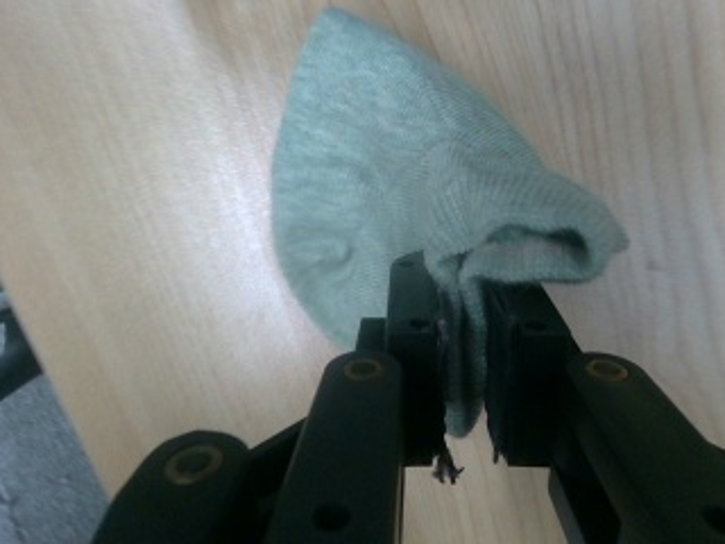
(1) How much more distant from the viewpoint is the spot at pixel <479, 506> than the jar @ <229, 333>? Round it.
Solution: Not in the image.
(2) Where along the depth axis is the spot at pixel <311, 479>, counting from the camera? Round it.
Solution: 5 cm.
(3) Camera distance of the spot at pixel <73, 375>? Round it.
Solution: 16 cm.
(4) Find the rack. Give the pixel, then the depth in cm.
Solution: Not in the image.
(5) Depth check: which is nearer the camera, the spot at pixel <578, 39> or the pale green sock @ <424, 193>?
Solution: The pale green sock @ <424, 193>.
